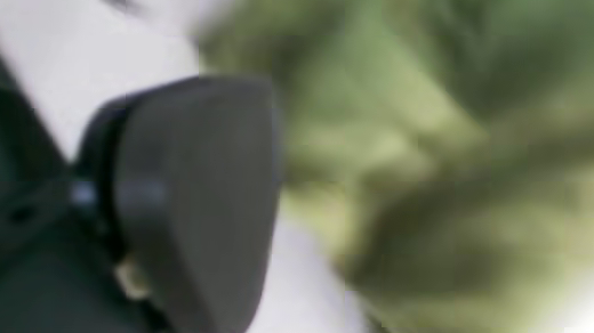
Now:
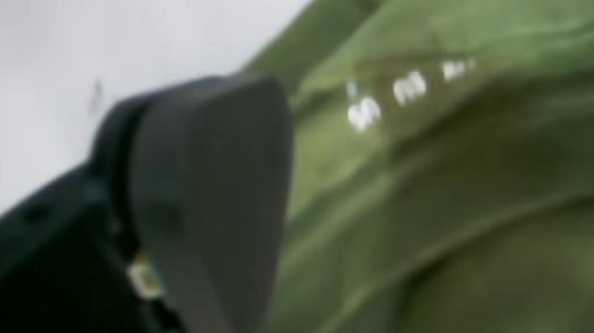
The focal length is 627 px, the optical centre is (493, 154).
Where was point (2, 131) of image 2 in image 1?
[89, 10]
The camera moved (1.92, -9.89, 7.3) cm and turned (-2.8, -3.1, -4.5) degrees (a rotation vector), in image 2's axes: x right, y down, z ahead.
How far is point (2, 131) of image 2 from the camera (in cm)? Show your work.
In image 1: (89, 10)
Lens distortion: small
Corrected for the turn = (89, 10) rotated by (2.8, 3.1, 4.5) degrees = (144, -47)
Shift in y = -47 - 131 = -178 px
Pixels from centre = -47 - 154 = -201 px
Depth = (focal length × move down - pixels from centre × move ahead) / shift = (627 × (-9.89) - (-201) × 7.3) / (-178) = (-6201.03 - (-1467.3)) / (-178) = -4733.73 / (-178) = 26.6 cm
